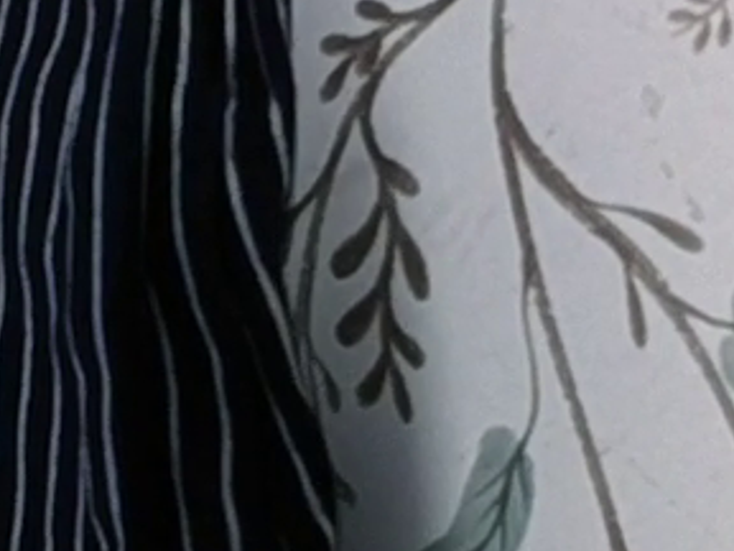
What's the depth to the point at <717, 16> in millimeters? No need to be exact. -> 89 millimeters, roughly.
The point at <477, 200> — depth in millimeters? No need to be exact. -> 96 millimeters.
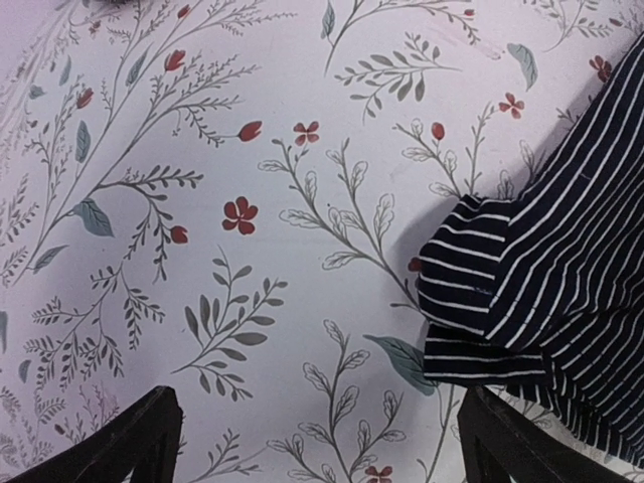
What's the depth to the point at <554, 348> in millimeters? No need to be exact. -> 100 millimeters, roughly.
The point at <42, 128> — depth in millimeters? No need to be exact. -> 184 millimeters.
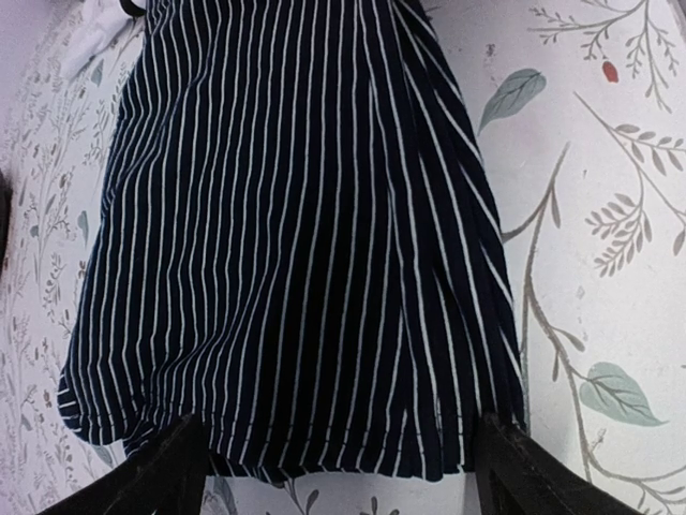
What's the depth to the point at <328, 31> in millimeters? No need to be exact. -> 132 millimeters, roughly.
The point at <436, 248> — depth in millimeters? No need to be exact. -> 103 millimeters.
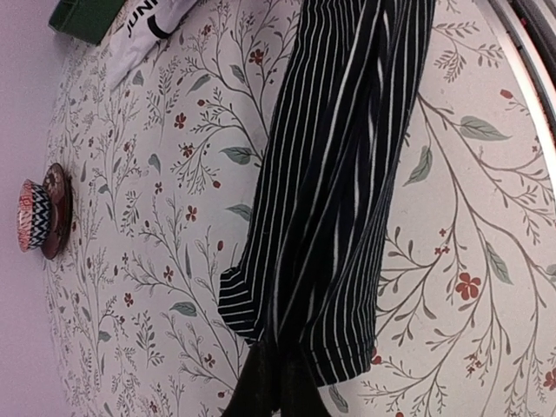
What's the depth to the point at <280, 231> in millimeters? No need to be exact. -> 190 millimeters, roughly.
The point at <223, 345> — depth in millimeters? No need to be exact. -> 219 millimeters.
